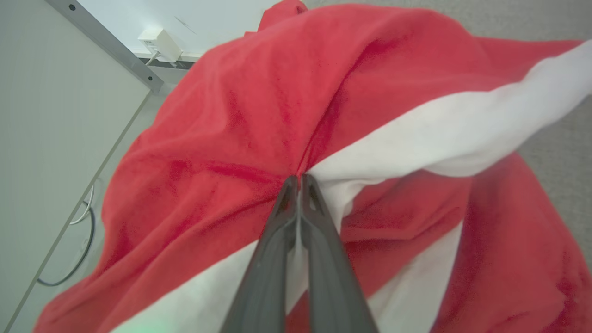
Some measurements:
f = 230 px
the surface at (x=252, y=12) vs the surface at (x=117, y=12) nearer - The surface at (x=252, y=12)
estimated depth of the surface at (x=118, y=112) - 59.0 cm
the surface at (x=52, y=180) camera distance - 50.9 cm
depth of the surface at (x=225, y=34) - 57.6 cm
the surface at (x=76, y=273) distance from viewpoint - 55.6 cm
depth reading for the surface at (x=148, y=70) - 60.7 cm
